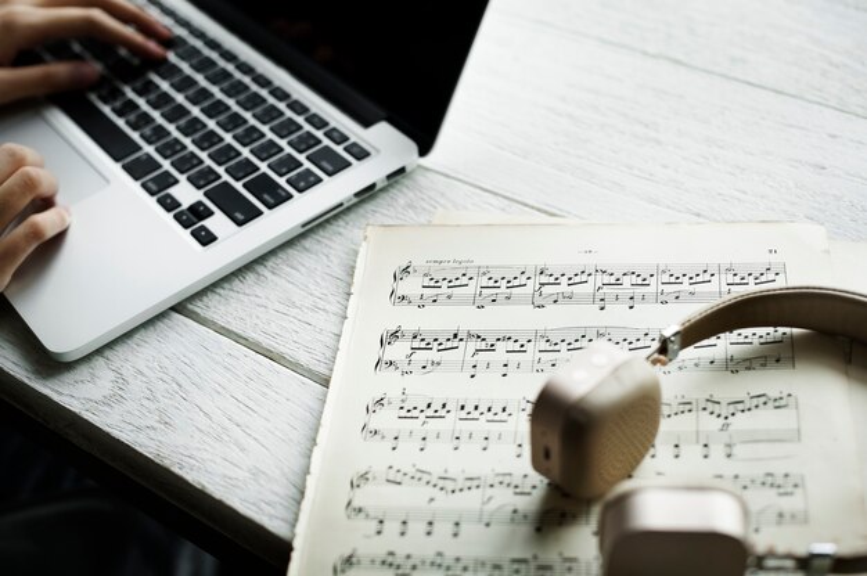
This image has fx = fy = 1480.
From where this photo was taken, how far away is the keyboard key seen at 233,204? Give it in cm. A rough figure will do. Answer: Looks like 74 centimeters.
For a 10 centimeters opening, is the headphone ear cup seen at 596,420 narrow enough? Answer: Yes.
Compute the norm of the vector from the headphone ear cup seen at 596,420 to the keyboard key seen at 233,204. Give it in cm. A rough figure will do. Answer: approx 25 centimeters
